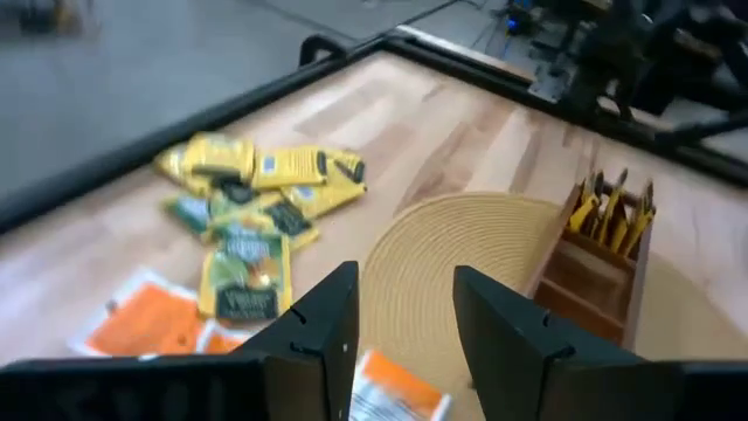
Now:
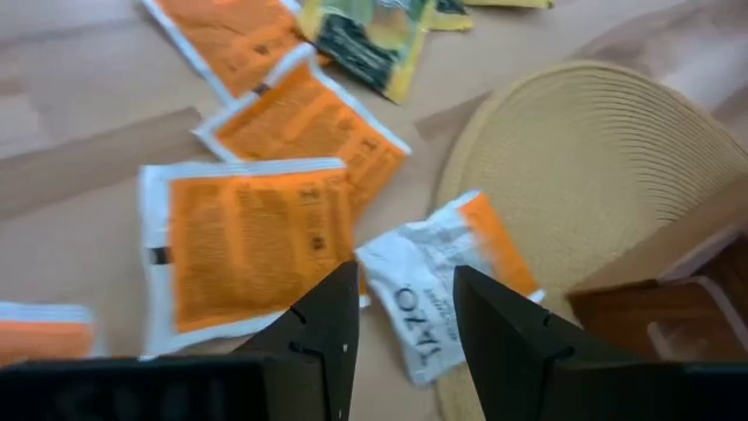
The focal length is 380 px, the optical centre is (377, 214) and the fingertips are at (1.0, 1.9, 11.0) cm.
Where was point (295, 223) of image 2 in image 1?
out of view
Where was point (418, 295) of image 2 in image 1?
out of view
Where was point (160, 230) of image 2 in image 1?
out of view
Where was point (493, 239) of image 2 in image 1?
[394, 380]
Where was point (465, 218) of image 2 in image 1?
[368, 375]
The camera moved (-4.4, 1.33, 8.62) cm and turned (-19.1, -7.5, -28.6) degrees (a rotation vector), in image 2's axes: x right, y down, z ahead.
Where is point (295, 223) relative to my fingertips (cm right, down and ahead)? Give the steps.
In image 1: out of view, so can't triangulate
Depth by eye: about 15.3 cm
Right of the camera = (x - centre x) * depth / focal length = (295 - 377) * 15.3 / 380 = -3.3 cm
Down from the camera = (y - centre y) * depth / focal length = (223 - 214) * 15.3 / 380 = 0.4 cm
Offset = (right, down, depth) - fingertips = (-3.3, 0.4, 15.3) - (1.0, 1.9, 11.0) = (-4.3, -1.5, 4.3) cm
Is that point where the fingertips would close? no
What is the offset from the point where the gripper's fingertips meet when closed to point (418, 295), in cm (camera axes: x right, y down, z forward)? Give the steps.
In image 1: out of view, so can't triangulate
Depth by eye: about 16.0 cm
Right of the camera = (x - centre x) * depth / focal length = (418 - 377) * 16.0 / 380 = 1.7 cm
Down from the camera = (y - centre y) * depth / focal length = (295 - 214) * 16.0 / 380 = 3.4 cm
Offset = (right, down, depth) - fingertips = (1.7, 3.4, 16.0) - (1.0, 1.9, 11.0) = (0.7, 1.5, 5.0) cm
Is that point where the fingertips would close? no
